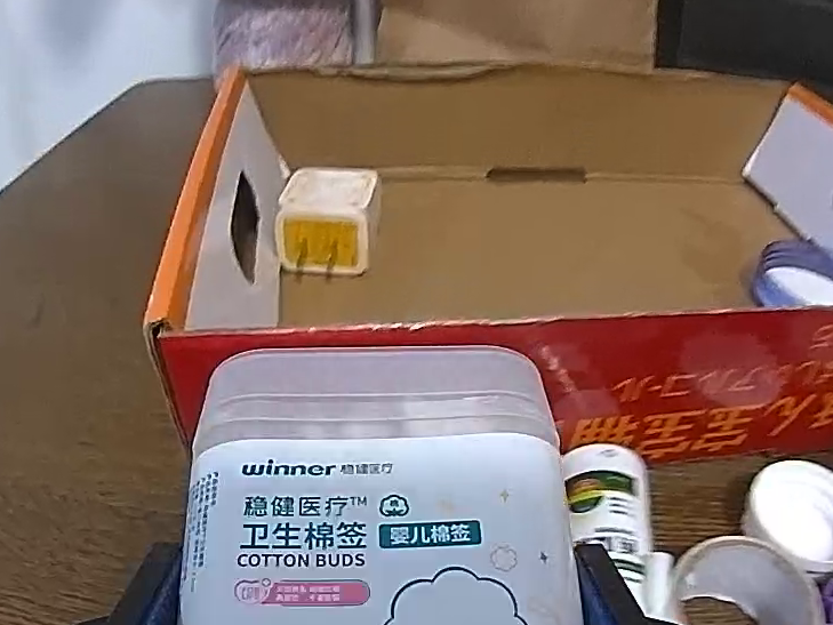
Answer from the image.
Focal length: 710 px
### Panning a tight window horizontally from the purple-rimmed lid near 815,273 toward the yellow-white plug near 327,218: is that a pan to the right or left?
Left.

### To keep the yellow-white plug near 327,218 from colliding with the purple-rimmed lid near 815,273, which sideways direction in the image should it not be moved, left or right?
Right.

